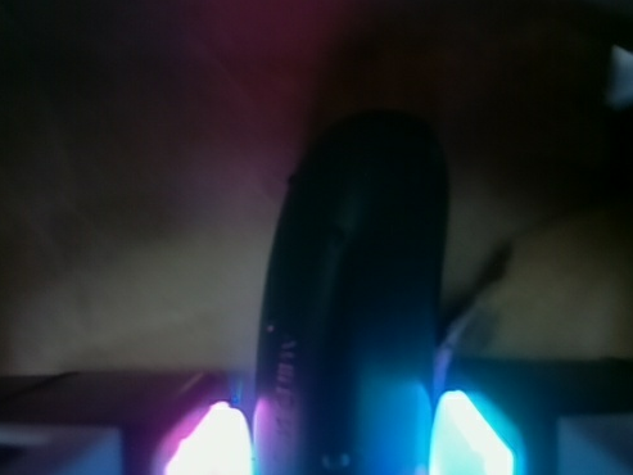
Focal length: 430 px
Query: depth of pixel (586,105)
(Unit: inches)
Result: 2.9 in.
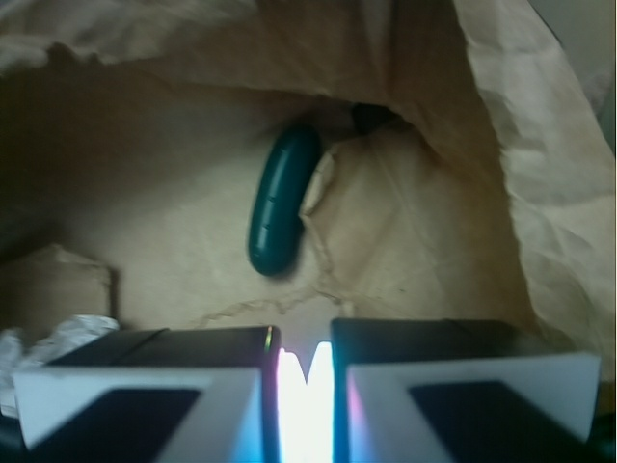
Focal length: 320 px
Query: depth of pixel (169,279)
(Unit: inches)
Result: 6.2 in.
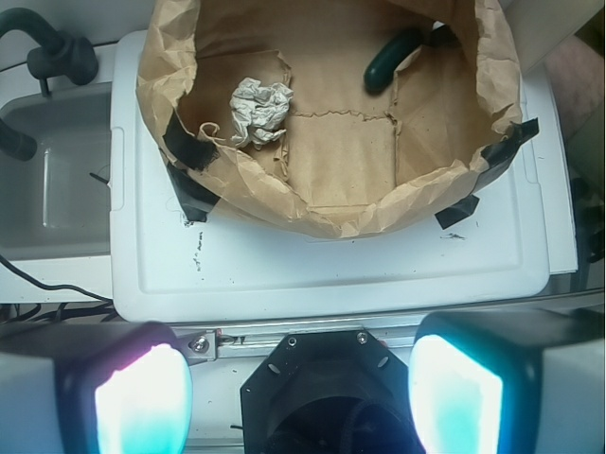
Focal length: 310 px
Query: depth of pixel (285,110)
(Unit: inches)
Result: 10.4 in.
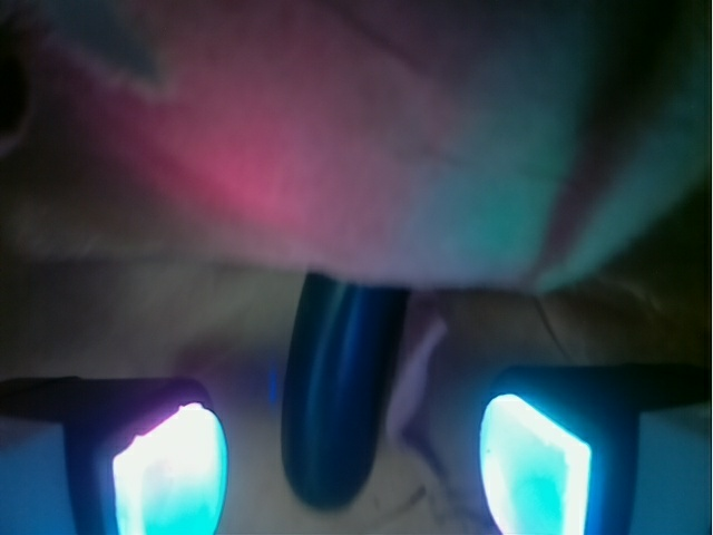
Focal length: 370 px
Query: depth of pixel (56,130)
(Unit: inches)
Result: 3.7 in.
